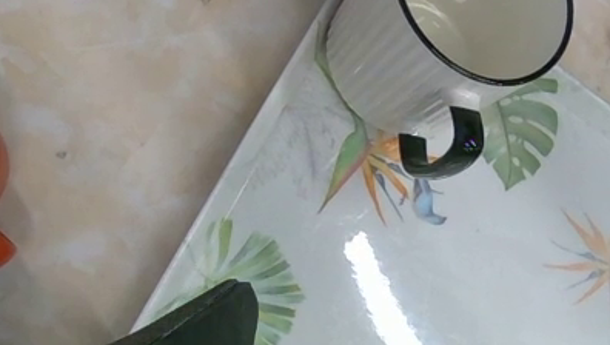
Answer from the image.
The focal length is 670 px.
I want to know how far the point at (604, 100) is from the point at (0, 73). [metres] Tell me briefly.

Approximately 0.317 metres.

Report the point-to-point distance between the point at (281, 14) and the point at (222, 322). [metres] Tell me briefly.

~0.251 metres

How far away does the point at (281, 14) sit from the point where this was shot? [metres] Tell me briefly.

Somewhere near 0.358 metres.

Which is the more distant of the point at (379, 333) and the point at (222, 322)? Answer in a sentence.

That would be the point at (379, 333).

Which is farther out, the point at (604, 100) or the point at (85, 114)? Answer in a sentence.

The point at (604, 100) is the more distant one.

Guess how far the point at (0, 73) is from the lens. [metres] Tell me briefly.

0.317 metres, roughly.

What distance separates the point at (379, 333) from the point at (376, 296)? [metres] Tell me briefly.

Around 0.019 metres.

